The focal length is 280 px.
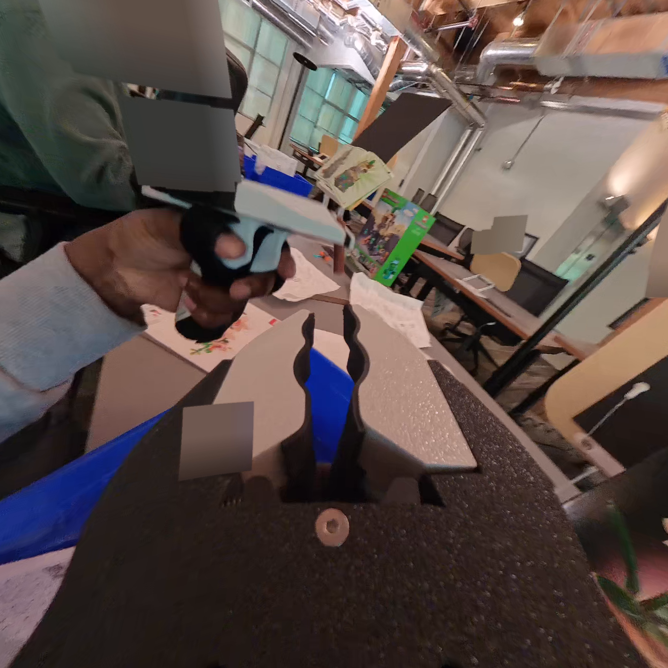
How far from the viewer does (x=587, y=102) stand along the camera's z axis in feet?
12.002

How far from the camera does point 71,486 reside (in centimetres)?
15.7

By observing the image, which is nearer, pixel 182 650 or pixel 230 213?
pixel 182 650

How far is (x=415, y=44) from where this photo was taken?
3916mm

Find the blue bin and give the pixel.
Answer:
(54, 506)

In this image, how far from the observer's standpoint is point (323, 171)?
3.686 feet

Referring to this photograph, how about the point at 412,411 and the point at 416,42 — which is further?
the point at 416,42

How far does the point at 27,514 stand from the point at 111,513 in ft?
0.505

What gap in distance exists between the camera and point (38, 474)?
25.7cm

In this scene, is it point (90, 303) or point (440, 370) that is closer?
point (440, 370)

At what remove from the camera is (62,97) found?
17.72 inches

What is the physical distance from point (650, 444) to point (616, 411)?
4.0 centimetres

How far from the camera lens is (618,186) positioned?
3.942 meters

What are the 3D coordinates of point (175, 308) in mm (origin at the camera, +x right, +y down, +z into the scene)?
(-115, -19, 204)

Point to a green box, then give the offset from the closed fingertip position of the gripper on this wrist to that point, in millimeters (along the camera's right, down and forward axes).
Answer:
(394, 238), offset (193, -294, 752)

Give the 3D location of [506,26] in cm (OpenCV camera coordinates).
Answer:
(244.4, -436.7, 398.2)

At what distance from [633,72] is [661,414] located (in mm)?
3933

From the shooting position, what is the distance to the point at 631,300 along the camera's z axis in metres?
4.930

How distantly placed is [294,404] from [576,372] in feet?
1.466
